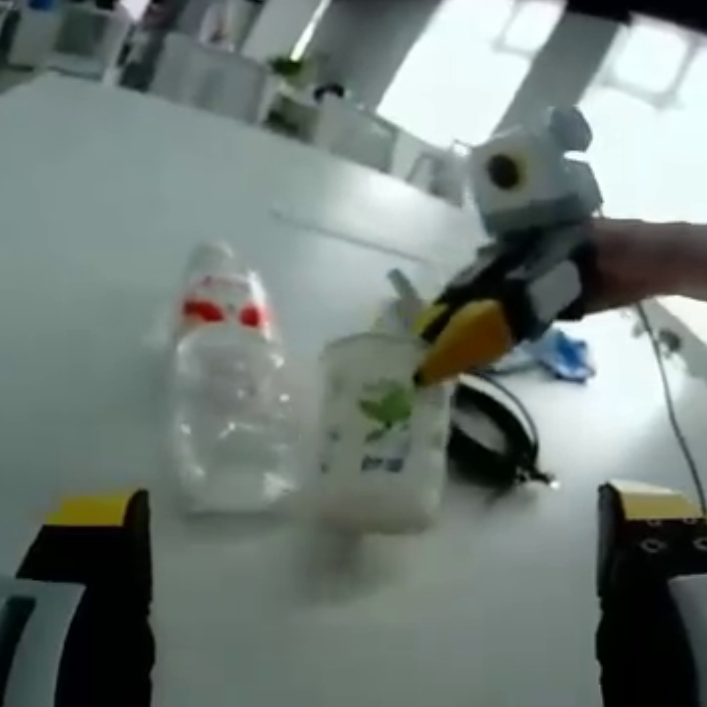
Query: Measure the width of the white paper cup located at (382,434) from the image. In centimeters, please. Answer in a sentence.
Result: The white paper cup located at (382,434) has a width of 5.9 centimeters.
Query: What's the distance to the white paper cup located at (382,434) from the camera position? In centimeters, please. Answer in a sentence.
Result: In camera coordinates, the white paper cup located at (382,434) has a depth of 17.7 centimeters.
